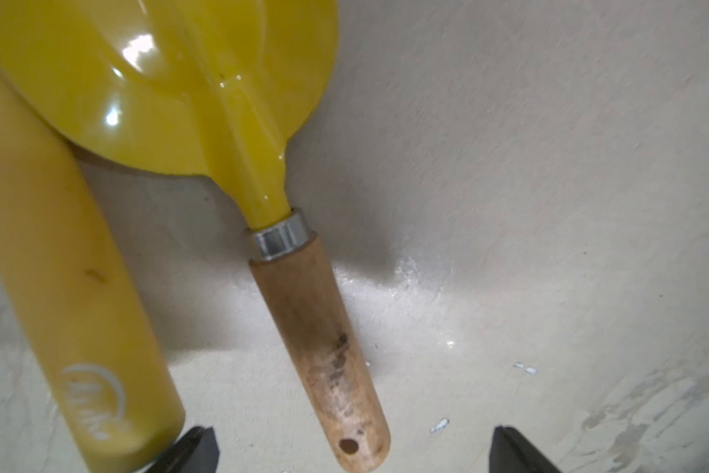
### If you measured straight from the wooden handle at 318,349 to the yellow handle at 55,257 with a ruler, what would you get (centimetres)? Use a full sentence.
The segment joining the wooden handle at 318,349 and the yellow handle at 55,257 has a length of 6.3 cm.

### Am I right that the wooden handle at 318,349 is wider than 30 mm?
Nope.

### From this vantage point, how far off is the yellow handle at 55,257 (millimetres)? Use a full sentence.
The yellow handle at 55,257 lies at roughly 70 mm from the camera.

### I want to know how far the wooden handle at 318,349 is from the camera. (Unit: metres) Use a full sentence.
The depth of the wooden handle at 318,349 is 0.094 m.

